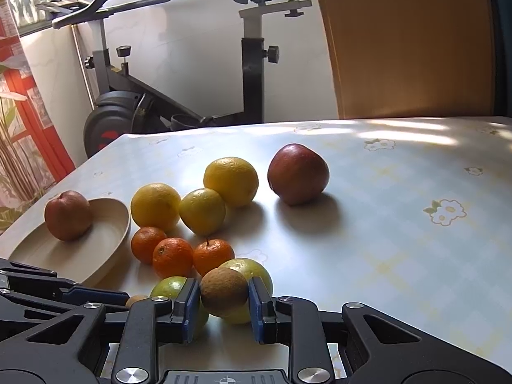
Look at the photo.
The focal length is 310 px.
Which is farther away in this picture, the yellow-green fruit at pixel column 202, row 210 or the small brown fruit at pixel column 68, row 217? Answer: small brown fruit
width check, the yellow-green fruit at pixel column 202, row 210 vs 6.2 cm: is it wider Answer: No
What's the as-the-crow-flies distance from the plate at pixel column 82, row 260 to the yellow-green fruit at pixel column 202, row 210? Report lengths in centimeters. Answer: 16.2
